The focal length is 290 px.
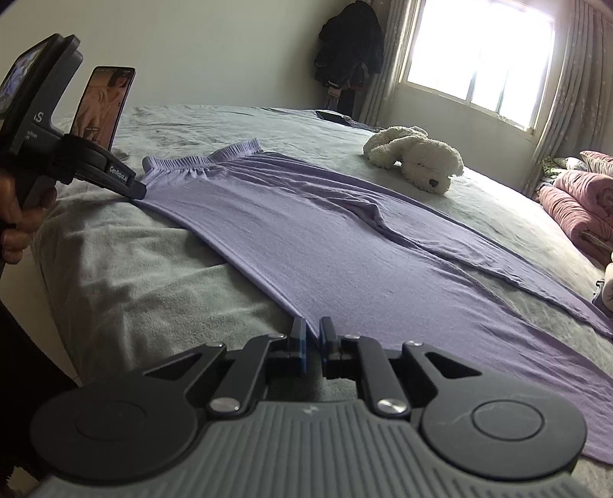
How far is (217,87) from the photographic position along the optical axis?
1614mm

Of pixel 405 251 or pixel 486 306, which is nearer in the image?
pixel 486 306

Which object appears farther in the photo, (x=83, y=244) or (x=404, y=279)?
(x=404, y=279)

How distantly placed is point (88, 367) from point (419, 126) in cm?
279.4

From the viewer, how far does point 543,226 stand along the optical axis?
68.9 centimetres

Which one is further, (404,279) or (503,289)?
(503,289)

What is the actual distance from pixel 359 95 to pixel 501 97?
1400 mm

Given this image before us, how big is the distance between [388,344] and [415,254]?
150 mm

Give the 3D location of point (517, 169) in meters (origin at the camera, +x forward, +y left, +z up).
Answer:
(1.912, -1.823, 0.741)

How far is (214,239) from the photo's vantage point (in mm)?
213

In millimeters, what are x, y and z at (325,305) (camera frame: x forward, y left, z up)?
(184, -11, -33)

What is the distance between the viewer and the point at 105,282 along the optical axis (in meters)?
0.147

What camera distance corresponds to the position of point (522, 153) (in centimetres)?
184.8

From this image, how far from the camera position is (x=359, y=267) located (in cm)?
23.2

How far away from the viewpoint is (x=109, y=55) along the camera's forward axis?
0.916 metres

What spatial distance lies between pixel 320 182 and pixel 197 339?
0.308 metres

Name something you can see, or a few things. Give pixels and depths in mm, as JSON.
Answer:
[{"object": "white plush dog", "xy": [418, 157], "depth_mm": 549}, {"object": "ribbed waistband", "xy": [215, 157], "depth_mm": 378}, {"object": "smartphone", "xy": [104, 107], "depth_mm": 289}]

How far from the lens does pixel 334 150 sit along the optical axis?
0.648 metres
